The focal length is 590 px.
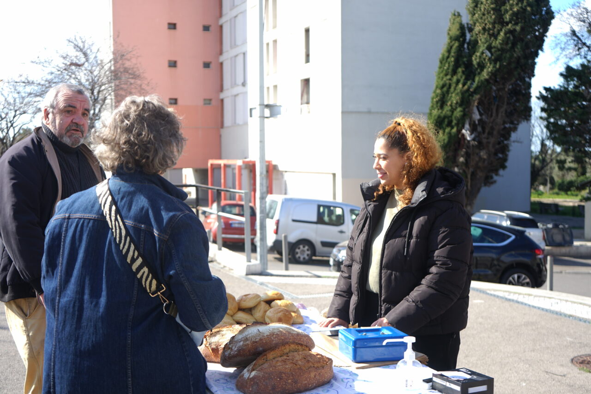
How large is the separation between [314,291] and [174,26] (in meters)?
37.4

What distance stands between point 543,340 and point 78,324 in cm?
569

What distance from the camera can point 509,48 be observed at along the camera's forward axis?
23453 millimetres

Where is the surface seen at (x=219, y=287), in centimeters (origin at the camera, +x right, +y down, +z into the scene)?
(-28, 34, 218)

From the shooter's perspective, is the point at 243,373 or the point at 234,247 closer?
the point at 243,373

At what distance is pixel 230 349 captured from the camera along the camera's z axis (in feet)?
8.57

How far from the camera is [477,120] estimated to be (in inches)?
984

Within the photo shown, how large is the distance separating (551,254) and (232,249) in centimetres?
1129

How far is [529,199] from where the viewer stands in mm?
31703

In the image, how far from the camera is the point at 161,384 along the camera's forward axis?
2.12m

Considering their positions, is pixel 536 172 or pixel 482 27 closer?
pixel 482 27

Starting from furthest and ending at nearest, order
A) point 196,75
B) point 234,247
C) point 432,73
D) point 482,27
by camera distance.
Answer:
point 196,75
point 432,73
point 482,27
point 234,247

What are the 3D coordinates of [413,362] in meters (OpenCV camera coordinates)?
(0.49, 0.70, 2.46)

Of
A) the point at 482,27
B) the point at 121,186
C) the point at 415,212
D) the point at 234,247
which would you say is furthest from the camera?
the point at 482,27

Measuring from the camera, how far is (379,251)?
10.7 feet

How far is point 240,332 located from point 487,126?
23.9 meters

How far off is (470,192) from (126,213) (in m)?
24.6

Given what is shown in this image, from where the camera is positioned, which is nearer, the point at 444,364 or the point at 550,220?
the point at 444,364

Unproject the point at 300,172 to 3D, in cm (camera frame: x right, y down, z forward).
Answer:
(26, -132, 3094)

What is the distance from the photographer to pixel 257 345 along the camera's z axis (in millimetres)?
2553

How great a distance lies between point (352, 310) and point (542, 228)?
19139 mm

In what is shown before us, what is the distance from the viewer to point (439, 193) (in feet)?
10.2

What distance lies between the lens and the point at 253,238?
18703 millimetres
